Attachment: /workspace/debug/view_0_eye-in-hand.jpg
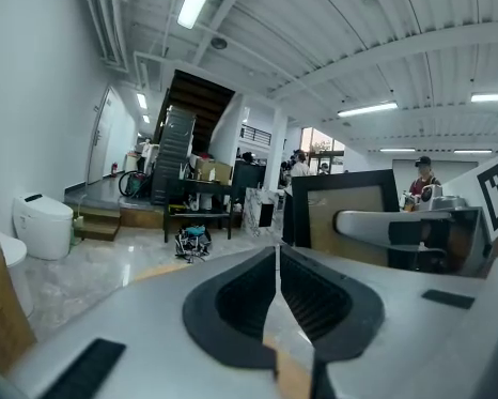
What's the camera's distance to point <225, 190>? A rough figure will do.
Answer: 2.3 meters
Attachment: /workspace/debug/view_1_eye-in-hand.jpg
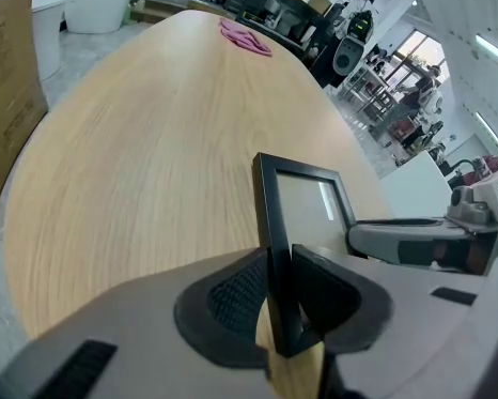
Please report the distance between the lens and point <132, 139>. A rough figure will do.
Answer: 0.1 meters
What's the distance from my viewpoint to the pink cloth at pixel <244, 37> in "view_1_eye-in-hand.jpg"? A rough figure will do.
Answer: 0.3 meters
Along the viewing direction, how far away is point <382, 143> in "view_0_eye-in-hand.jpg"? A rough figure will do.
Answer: 3.7 meters
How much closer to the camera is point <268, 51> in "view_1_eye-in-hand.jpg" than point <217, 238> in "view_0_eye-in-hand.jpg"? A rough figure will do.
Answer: 2.2 meters
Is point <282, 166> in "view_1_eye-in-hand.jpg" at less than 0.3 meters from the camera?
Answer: Yes
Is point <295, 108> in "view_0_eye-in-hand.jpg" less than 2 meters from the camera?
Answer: No
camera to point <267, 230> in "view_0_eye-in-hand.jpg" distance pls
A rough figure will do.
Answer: 2.9 meters
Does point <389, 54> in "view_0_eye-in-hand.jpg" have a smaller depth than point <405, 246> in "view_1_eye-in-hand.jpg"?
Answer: No
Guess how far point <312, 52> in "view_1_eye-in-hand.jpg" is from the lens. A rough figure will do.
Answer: 1.8 meters
